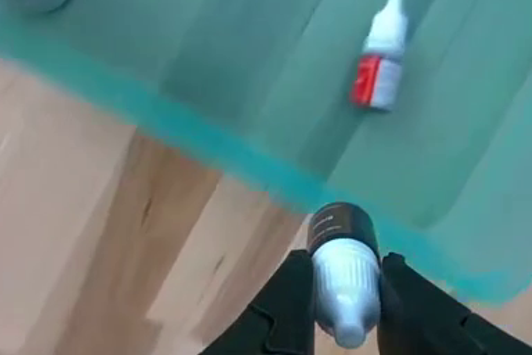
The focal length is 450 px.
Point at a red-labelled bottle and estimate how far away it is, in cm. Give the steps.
Location: (381, 54)
Edges: (363, 47), (402, 57)
Size in the image = √((402 - 363)² + (57 - 47)²) = 40 px
True size ≈ 1.7 cm
Depth = focal length × true size / size in the image = 450 × 1.7 / 40 = 19.1 cm
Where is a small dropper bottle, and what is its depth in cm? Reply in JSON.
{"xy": [342, 276], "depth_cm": 9.2}
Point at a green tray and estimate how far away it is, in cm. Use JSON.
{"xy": [452, 247], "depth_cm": 22.9}
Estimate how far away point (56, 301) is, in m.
0.214
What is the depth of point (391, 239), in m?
0.225
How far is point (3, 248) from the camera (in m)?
0.206
